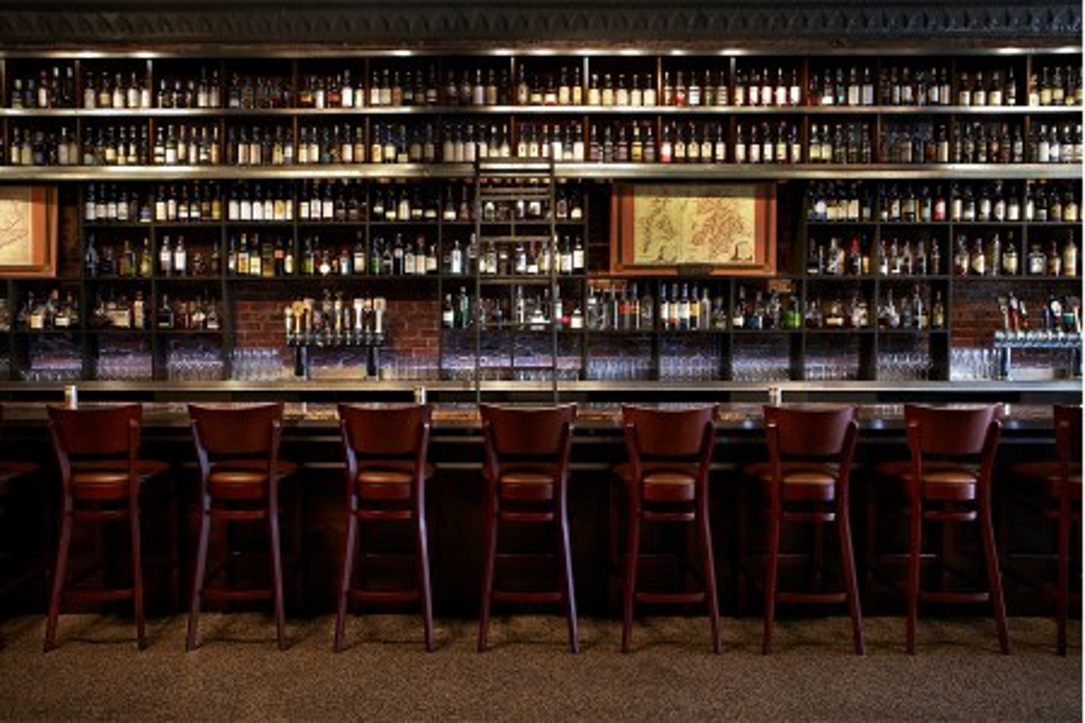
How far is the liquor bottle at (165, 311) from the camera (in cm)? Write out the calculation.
Endpoints: (165, 294), (165, 328)
Actual size ~ 24.4 cm
Size in pixels = 328 - 294 = 34 px
Focal length ~ 980 px
Distance = focal length * actual size / size in pixels = 980 * 24.4 / 34 = 703.3 cm
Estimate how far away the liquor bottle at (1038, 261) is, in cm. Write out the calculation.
Endpoints: (1036, 242), (1036, 275)
Actual size ~ 23.1 cm
Size in pixels = 275 - 242 = 33 px
Distance = focal length * actual size / size in pixels = 980 * 23.1 / 33 = 686.0 cm
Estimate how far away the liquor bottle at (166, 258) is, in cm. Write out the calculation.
Endpoints: (165, 235), (165, 275)
Actual size ~ 28.2 cm
Size in pixels = 275 - 235 = 40 px
Distance = focal length * actual size / size in pixels = 980 * 28.2 / 40 = 690.9 cm
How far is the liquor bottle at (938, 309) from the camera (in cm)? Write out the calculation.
Endpoints: (938, 290), (937, 329)
Actual size ~ 27.9 cm
Size in pixels = sqrt((938 - 937)**2 + (329 - 290)**2) = 39 px
Distance = focal length * actual size / size in pixels = 980 * 27.9 / 39 = 701.1 cm
